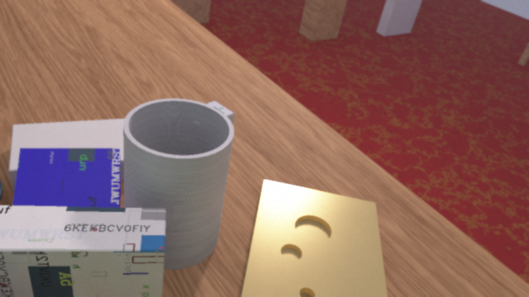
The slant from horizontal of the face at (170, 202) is 90°.
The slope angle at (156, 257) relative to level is 90°.
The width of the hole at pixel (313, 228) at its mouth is 30 mm.
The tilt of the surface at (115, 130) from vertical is 90°.
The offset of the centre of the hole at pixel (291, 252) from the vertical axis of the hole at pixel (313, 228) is 33 mm.
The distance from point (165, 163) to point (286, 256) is 122 mm.
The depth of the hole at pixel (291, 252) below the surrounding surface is 4 mm.
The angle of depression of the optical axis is 34°.
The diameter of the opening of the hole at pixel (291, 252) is 16 mm.
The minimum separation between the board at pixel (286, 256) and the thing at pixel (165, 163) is 25 mm.
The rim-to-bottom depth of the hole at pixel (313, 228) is 5 mm.
